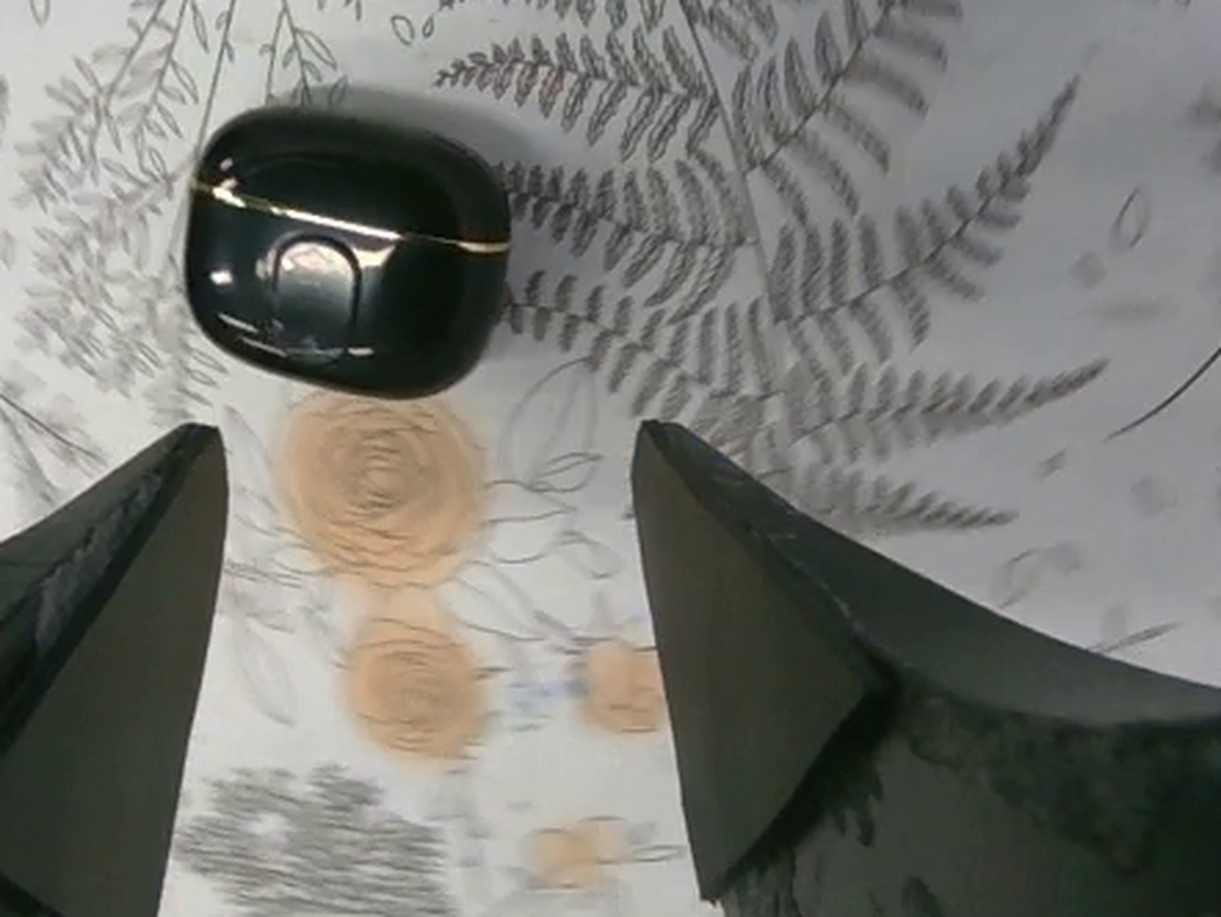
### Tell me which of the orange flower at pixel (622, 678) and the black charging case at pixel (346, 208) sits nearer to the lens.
Of the orange flower at pixel (622, 678) and the black charging case at pixel (346, 208), the shallower in depth is the black charging case.

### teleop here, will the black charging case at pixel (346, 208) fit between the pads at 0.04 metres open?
Nope

